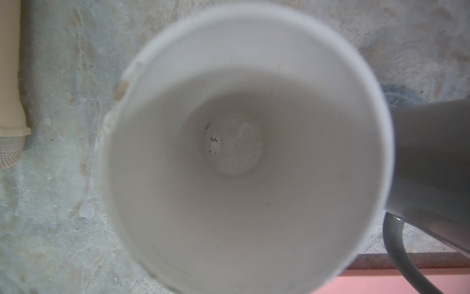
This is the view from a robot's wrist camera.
Before grasping the pale mug at (244, 153), what lateral and vertical alignment move is needed?
Options: right: 1 centimetre, up: 2 centimetres | right: 1 centimetre, down: 2 centimetres
right: 1 centimetre, up: 2 centimetres
How far forward, along the gripper's axis, is the pale mug at (244, 153) from the tips of the jaws?
Options: 7 centimetres | 10 centimetres
7 centimetres
